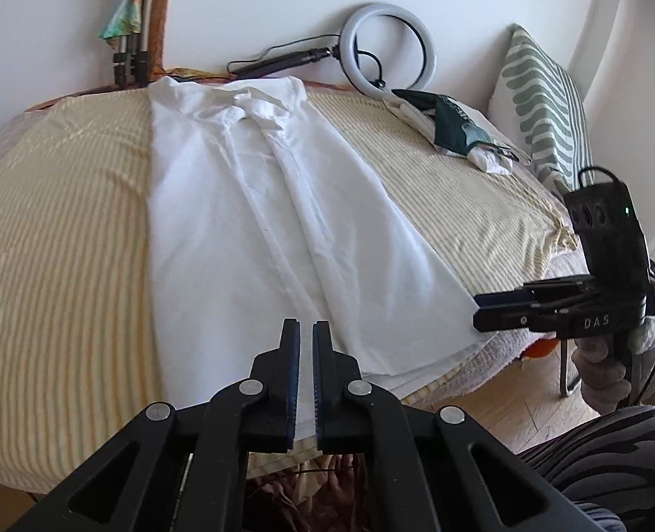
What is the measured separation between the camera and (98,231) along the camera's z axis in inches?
7.33

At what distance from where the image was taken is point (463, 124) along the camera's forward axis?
1.582ft

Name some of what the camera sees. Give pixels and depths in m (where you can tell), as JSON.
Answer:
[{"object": "striped pillow", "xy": [542, 103]}, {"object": "striped yellow bed cover", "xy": [38, 248]}, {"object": "white collared shirt", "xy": [257, 219], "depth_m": 0.229}, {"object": "ring light", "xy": [395, 45]}]

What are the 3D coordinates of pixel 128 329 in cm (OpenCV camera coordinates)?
(-12.2, 4.1, 15.2)

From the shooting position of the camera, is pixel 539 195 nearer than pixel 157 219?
No

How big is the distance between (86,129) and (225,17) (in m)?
0.353

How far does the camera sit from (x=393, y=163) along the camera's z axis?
0.378 m

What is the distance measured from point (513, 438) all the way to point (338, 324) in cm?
72.8

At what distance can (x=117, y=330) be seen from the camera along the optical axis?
0.148m

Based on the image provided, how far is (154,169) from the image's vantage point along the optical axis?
0.768 feet

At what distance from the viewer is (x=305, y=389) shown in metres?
0.154

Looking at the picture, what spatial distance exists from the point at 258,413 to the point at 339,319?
0.119m

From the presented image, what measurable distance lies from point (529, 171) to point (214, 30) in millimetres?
879

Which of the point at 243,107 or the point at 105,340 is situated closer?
the point at 105,340

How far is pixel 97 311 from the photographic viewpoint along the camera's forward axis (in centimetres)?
14.9

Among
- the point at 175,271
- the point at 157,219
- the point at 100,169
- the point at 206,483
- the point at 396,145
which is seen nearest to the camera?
the point at 206,483

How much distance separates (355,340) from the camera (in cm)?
18.1

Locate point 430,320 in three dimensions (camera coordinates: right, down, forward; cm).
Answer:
(7.6, 4.0, 20.8)
